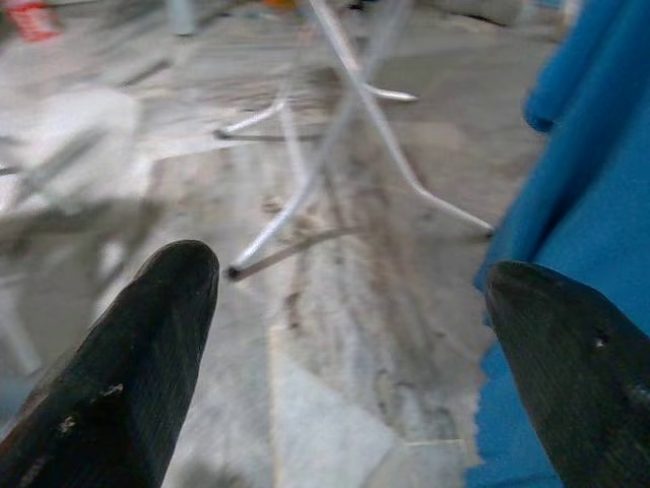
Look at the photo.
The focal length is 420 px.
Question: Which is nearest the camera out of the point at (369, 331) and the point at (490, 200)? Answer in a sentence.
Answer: Measured from the camera, the closer of the point at (369, 331) and the point at (490, 200) is the point at (369, 331).

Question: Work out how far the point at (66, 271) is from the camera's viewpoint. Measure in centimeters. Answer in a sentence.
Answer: Measured from the camera, the point at (66, 271) is 90.8 cm away.

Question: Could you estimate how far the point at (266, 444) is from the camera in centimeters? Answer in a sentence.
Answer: The point at (266, 444) is at a depth of 69.1 cm.

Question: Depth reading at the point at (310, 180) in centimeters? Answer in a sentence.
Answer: From where the picture was taken, the point at (310, 180) is about 82.7 cm away.

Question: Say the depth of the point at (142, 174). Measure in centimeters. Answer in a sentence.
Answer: The image puts the point at (142, 174) at a depth of 110.5 cm.

